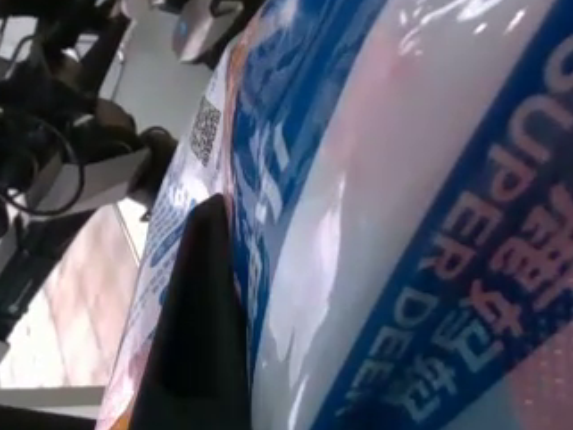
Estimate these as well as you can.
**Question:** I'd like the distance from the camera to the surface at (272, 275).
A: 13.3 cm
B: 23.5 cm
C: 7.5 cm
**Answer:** C: 7.5 cm

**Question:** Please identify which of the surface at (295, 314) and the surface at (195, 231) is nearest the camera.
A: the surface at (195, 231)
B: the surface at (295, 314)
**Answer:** B: the surface at (295, 314)

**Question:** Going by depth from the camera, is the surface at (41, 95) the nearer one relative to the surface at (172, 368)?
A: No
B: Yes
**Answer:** A: No

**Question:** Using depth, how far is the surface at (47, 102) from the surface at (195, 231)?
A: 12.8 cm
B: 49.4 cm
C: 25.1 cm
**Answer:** B: 49.4 cm

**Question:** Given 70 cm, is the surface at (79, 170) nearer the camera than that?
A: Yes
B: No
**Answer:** A: Yes

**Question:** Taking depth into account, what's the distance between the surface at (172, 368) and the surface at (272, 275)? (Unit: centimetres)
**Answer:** 2.1 cm

